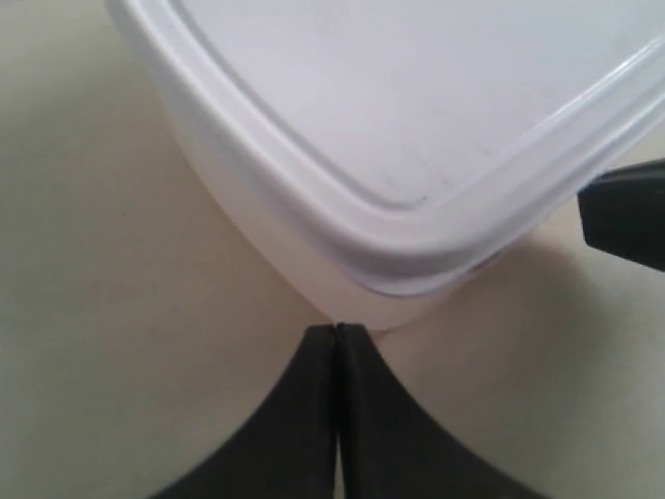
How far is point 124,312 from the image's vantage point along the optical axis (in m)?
0.16

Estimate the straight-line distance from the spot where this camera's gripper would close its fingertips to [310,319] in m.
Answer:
0.05

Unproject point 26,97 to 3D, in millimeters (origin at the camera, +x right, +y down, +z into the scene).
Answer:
(-120, -51, 204)

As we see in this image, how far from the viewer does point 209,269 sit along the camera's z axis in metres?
0.17

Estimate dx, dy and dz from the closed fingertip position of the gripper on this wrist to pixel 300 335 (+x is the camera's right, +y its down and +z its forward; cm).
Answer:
(-1.1, 0.3, 4.3)

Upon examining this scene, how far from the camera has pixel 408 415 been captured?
0.257ft

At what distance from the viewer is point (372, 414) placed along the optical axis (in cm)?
7.9

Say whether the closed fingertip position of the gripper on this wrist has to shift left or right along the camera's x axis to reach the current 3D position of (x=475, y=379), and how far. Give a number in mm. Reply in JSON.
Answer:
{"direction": "right", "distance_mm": 43}

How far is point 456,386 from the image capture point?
158mm

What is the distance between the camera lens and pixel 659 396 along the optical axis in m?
0.16

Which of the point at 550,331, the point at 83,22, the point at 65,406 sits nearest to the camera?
the point at 65,406

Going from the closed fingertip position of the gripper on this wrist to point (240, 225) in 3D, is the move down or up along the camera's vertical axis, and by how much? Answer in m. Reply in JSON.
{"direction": "up", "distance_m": 0.032}

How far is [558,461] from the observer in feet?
0.49

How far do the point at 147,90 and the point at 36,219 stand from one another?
6.8cm

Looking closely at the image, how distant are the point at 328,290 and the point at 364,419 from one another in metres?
0.09

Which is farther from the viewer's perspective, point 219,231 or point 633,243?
point 219,231

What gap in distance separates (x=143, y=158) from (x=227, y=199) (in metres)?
0.04

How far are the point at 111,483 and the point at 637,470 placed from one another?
0.15 m

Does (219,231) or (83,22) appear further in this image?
(83,22)

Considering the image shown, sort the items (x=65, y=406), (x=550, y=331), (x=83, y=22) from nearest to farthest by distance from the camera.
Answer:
(x=65, y=406) < (x=550, y=331) < (x=83, y=22)

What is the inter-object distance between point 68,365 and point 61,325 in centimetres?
1.3

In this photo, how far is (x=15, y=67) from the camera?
0.21 metres

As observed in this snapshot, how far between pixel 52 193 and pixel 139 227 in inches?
1.36

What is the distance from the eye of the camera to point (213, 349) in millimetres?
158

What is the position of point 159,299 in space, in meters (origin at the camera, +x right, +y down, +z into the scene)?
(-0.055, 0.024, 0.165)

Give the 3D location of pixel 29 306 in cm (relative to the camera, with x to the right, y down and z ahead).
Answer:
(-9.4, 2.5, 16.1)

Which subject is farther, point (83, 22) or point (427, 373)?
point (83, 22)
